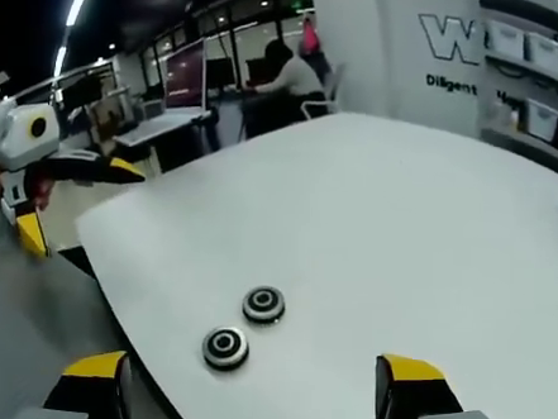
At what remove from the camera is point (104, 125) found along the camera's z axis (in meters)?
3.232

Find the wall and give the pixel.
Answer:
[390, 4]

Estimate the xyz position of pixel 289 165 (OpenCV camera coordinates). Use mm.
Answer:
(24, -104, 624)

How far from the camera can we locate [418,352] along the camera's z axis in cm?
20.6

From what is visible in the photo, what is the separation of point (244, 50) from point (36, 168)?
164.86 inches

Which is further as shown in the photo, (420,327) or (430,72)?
(430,72)

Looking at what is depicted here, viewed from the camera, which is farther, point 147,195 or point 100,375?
point 147,195

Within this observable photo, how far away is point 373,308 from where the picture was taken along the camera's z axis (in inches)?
10.26

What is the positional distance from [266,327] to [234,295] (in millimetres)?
59

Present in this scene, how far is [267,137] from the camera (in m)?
0.873

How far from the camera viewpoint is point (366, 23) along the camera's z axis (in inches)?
73.56

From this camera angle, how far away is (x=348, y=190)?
0.495m

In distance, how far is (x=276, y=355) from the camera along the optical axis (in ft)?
0.729

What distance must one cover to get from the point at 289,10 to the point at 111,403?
3995 mm

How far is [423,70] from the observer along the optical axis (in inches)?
76.48

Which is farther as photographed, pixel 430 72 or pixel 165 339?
pixel 430 72

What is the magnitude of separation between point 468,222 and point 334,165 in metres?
0.328

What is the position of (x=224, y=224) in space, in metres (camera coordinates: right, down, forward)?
(-0.087, 0.024, 0.423)
